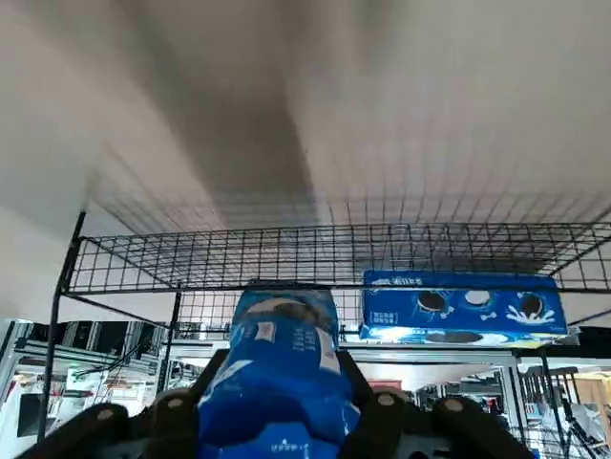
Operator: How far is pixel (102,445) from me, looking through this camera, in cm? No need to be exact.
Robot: Roughly 9 cm.
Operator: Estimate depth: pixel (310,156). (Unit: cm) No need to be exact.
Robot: Roughly 21 cm.
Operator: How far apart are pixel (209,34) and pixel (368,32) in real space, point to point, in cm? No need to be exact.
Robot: Roughly 6 cm.
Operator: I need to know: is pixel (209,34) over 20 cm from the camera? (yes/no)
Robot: No.
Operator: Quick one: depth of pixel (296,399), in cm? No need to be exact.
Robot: Roughly 10 cm.
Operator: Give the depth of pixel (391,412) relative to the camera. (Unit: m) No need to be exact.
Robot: Roughly 0.10 m.
